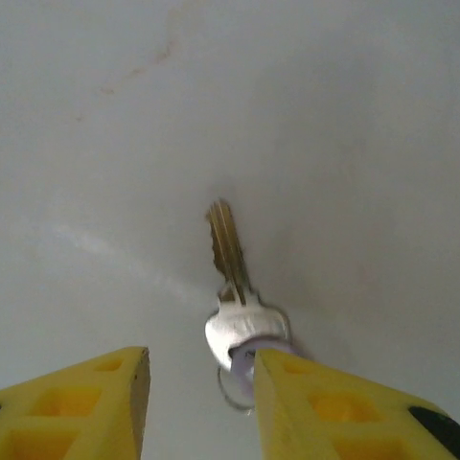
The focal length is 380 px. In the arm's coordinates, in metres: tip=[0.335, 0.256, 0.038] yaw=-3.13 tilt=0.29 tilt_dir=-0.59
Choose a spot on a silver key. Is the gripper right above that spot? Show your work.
Silver key: at (241, 320)
Going straight down, the gripper lands at: (219, 319)
Error right in the image ≈ 0.007 m
Error up in the image ≈ 0.000 m
Image right, in the arm's axes = (cos(yaw), sin(yaw)) = (cos(-3.13), sin(-3.13)) = (-1.000, -0.012)
Image up, in the arm's axes = (-sin(yaw), cos(yaw)) = (0.012, -1.000)
Move = error right × image right + error up × image up = 0.007 × (-1.000, -0.012) + 0.000 × (0.012, -1.000) = (-0.007, 0.000) m
New position = tip + move = (0.335, 0.256) + (-0.007, 0.000) = (0.328, 0.256) m
Length of the move = √((-0.007)² + 0.000²) = 0.007 m
Lined up (within 0.02 m)? 0.007 < 0.02, so yes
